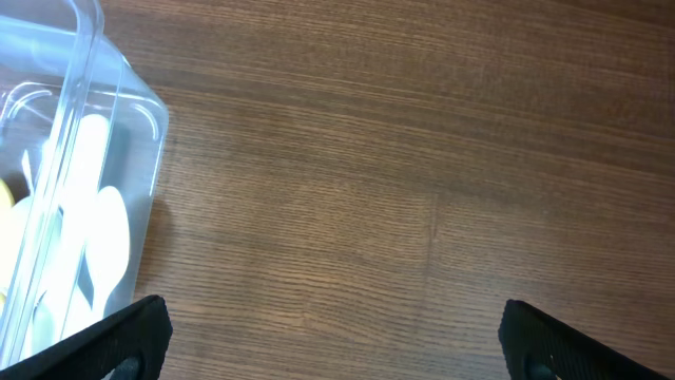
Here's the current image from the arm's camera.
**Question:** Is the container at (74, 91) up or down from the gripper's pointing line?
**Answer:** Move the gripper up.

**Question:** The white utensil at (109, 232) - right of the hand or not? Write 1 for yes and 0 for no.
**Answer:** 0

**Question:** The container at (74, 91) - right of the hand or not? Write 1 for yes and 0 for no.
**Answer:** 0

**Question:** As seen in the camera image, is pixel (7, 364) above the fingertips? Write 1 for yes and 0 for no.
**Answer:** 0.

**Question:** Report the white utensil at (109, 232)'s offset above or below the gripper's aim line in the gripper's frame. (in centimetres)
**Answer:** Move 3.5 cm down.

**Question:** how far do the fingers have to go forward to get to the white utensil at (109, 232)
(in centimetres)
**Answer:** 9.8 cm.

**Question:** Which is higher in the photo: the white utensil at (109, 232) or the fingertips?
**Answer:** In the photo, the white utensil at (109, 232) appears higher than the fingertips.

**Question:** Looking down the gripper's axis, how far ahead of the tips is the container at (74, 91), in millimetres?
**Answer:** 63 mm from the fingertips.

